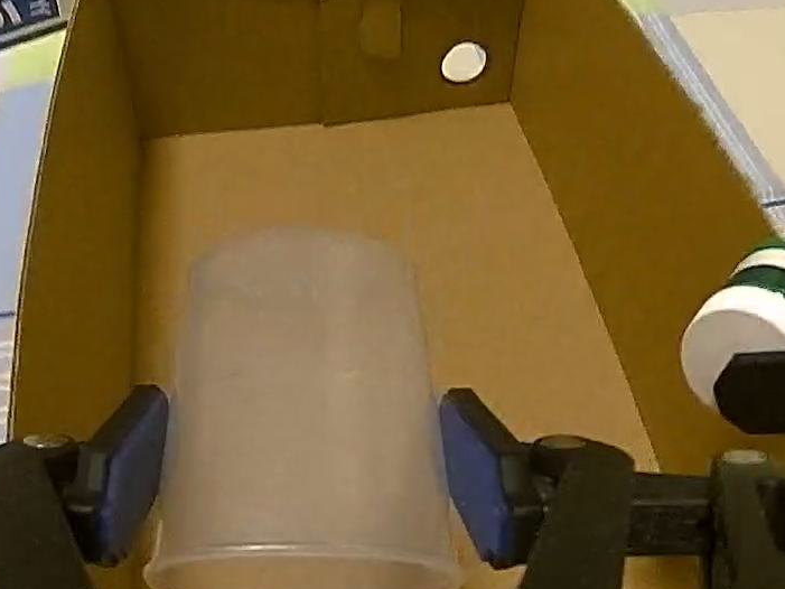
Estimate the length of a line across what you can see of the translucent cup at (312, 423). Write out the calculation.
Real size ≈ 4.6 cm
Edges: (171, 406), (440, 440)
Size in the image = √((440 - 171)² + (440 - 406)²) = 271 px
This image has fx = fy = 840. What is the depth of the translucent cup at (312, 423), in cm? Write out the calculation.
Depth = focal length × real size / size in the image = 840 × 4.6 / 271 = 14.3 cm
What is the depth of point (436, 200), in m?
0.407
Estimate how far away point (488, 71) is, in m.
0.437
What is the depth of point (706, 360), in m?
0.166
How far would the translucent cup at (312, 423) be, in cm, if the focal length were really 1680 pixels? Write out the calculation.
Depth = focal length × real size / size in the image = 1680 × 4.6 / 271 = 28.5 cm
